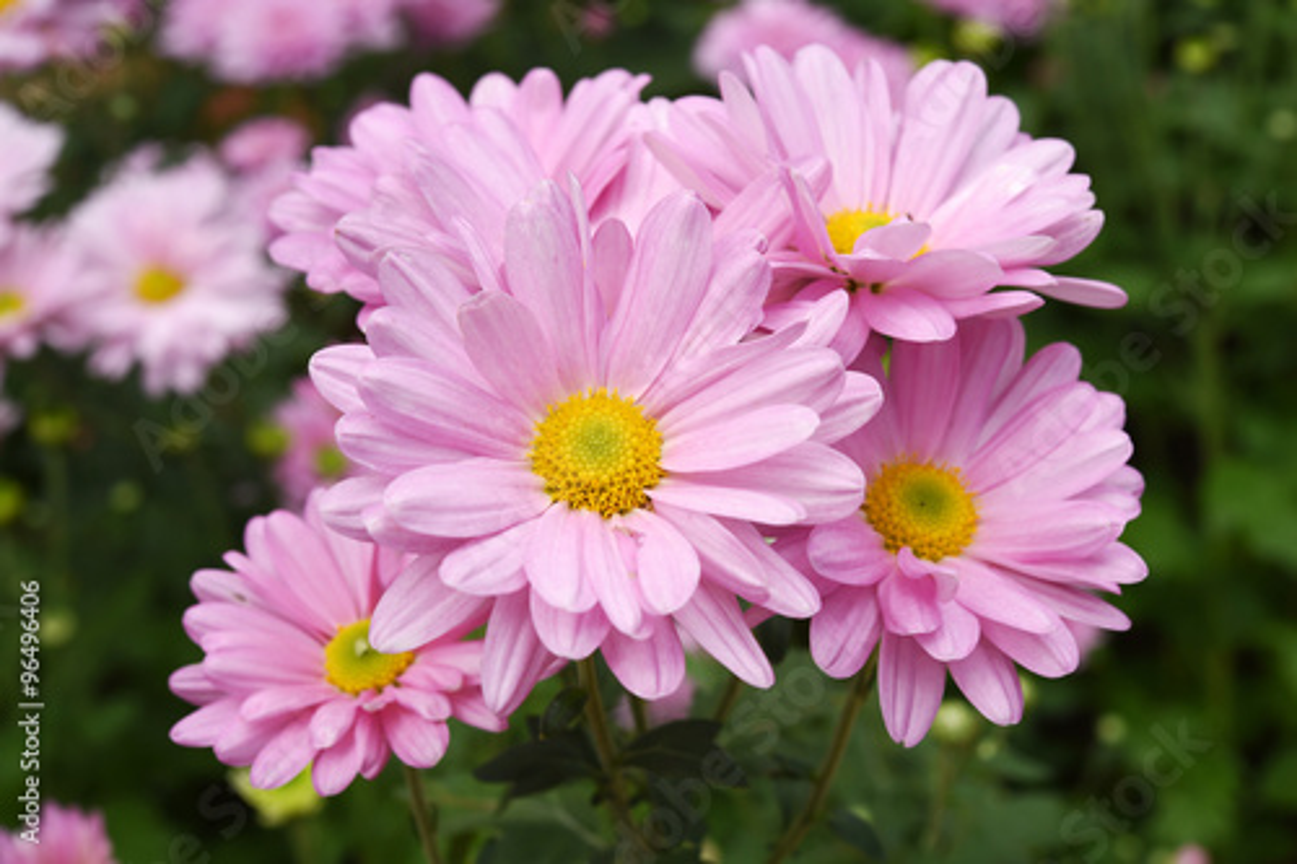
**Question:** Could you tell me the width of the pink petal at (660, 291)? Reply in plain English.
**Answer:** I'd estimate 0.9 cm.

**Question:** The pink petal at (660, 291), the flower cluster at (673, 411): bigger? Reply in plain English.
**Answer:** The flower cluster, at its longest.

**Question:** What's the depth to the pink petal at (660, 291)? Reply in plain English.
**Answer:** The pink petal at (660, 291) sits about 21.9 cm away.

